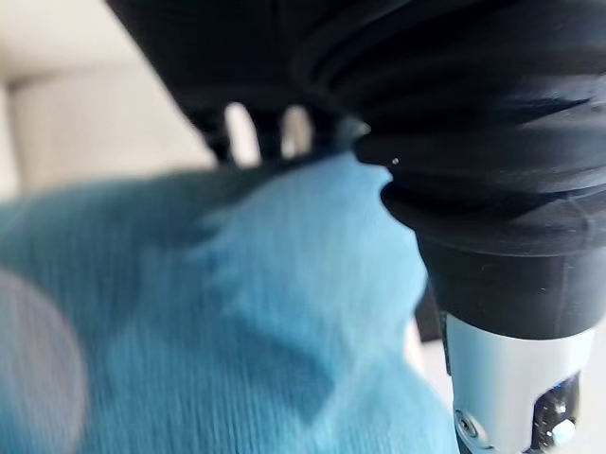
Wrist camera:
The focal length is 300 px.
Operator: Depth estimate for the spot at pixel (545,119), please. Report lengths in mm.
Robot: approx. 62mm
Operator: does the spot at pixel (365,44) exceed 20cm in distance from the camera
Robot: no
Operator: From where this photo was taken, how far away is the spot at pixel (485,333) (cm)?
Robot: approx. 9.7cm
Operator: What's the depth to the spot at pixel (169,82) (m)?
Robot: approx. 0.147m
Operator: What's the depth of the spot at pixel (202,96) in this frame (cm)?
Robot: approx. 14.2cm
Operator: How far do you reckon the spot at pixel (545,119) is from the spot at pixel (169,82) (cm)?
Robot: approx. 15.5cm
